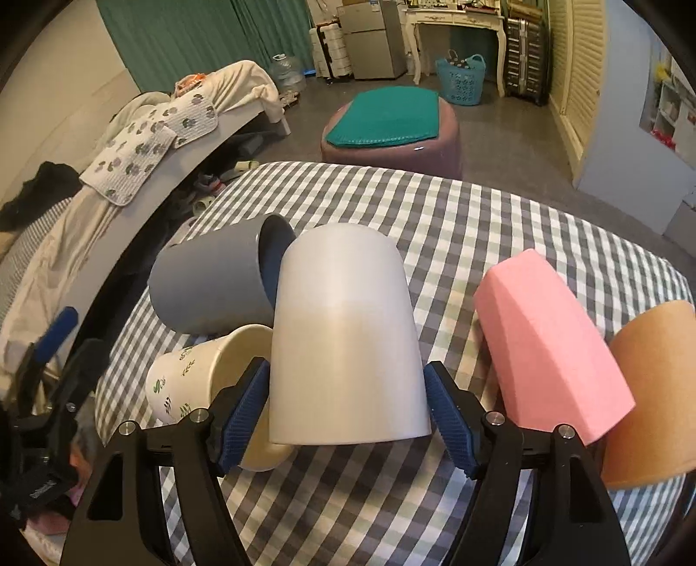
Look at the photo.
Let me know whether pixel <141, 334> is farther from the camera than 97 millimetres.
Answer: Yes.
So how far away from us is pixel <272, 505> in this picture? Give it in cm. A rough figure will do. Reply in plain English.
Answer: The depth of pixel <272, 505> is 12 centimetres.
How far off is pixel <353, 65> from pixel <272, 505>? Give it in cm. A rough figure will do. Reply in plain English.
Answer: Straight-line distance, pixel <272, 505> to pixel <353, 65>: 273 centimetres.
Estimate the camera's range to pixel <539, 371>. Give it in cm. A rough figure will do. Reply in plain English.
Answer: From where the picture was taken, pixel <539, 371> is about 8 centimetres away.
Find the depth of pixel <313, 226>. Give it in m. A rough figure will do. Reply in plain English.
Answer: Pixel <313, 226> lies at roughly 0.22 metres from the camera.
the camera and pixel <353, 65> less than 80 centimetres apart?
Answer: No.
